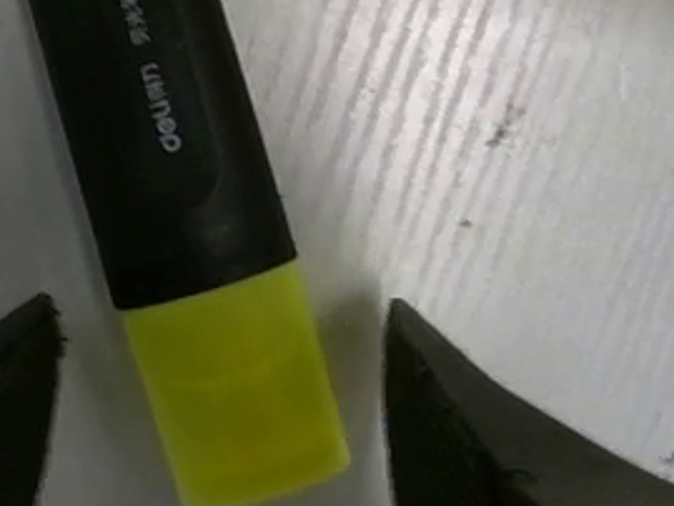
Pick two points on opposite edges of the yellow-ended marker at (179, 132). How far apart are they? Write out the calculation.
Physical size ≈ 2.6 cm
Opposite edges: (74, 163), (252, 111)
Apparent size = √((252 - 74)² + (163 - 111)²) = 185 px
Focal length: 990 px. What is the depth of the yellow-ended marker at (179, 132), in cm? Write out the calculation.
Depth = focal length × physical size / apparent size = 990 × 2.6 / 185 = 13.9 cm
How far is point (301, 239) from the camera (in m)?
0.152
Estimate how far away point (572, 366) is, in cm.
15.8
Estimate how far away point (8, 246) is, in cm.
15.0
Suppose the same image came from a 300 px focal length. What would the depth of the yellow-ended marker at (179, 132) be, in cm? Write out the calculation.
Depth = focal length × physical size / apparent size = 300 × 2.6 / 185 = 4.2 cm
